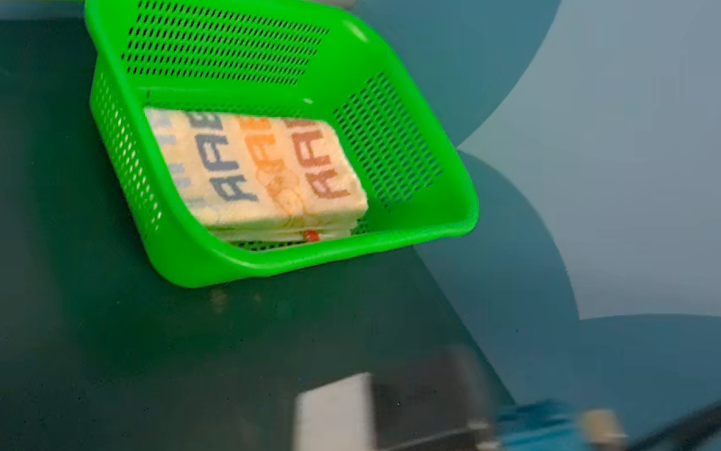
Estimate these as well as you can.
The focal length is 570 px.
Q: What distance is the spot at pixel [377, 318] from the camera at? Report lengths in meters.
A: 0.588m.
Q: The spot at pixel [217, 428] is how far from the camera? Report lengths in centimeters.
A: 39.9cm.
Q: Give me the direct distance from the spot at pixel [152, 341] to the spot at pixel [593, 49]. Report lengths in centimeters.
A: 49.3cm.
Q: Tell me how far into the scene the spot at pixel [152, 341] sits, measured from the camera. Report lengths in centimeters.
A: 39.4cm.
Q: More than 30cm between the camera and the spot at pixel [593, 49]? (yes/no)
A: Yes.
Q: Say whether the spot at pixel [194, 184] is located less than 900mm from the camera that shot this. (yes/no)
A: Yes.
